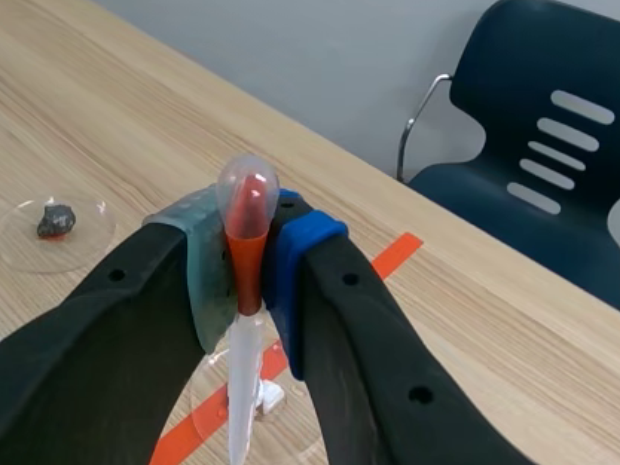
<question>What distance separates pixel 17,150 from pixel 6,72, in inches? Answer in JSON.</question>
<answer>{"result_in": 6.0}</answer>
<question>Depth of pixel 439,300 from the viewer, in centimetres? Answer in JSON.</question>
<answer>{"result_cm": 48.8}</answer>
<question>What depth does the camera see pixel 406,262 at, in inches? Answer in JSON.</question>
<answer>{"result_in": 20.3}</answer>
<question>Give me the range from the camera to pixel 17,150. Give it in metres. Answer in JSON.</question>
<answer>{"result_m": 0.533}</answer>
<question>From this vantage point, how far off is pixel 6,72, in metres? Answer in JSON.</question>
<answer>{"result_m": 0.628}</answer>
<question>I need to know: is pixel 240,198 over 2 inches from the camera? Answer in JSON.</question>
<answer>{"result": true}</answer>
